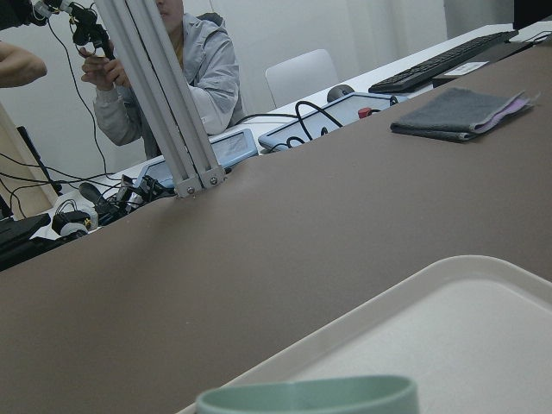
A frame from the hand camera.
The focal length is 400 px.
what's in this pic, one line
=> A tilted view across a brown tabletop with a pale tray and the rim of a green cup up close, and a person sitting behind a metal post in the background.
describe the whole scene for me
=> It's an indoor workspace seen at a tilt, with a big brown surface filling most of the view and a light tray and green rim at the bottom. Behind it there's a white desk with a black keyboard, blue-and-white trays and lots of cables. Someone in a light grey jacket sits past a metal post, and a folded grey cloth lies at the right.
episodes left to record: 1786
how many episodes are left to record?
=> 1786 episodes
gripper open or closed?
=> Can't tell, no gripper fingers are visible in the frame.
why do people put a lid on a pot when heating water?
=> It traps heat and steam, so the water boils faster.
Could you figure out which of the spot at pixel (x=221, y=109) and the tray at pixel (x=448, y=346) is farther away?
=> spot at pixel (x=221, y=109)
